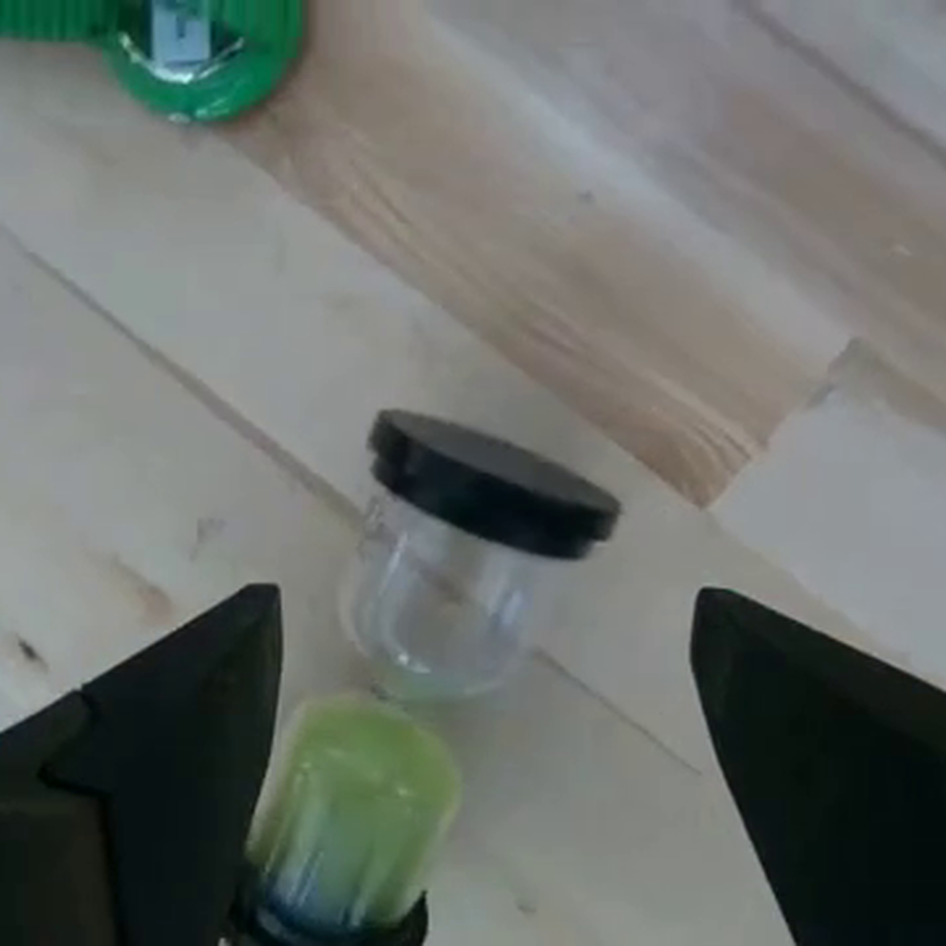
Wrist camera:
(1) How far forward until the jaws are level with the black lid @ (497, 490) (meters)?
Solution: 0.029 metres
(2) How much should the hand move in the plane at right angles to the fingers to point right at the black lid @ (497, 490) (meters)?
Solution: right by 0.003 metres / up by 0.007 metres
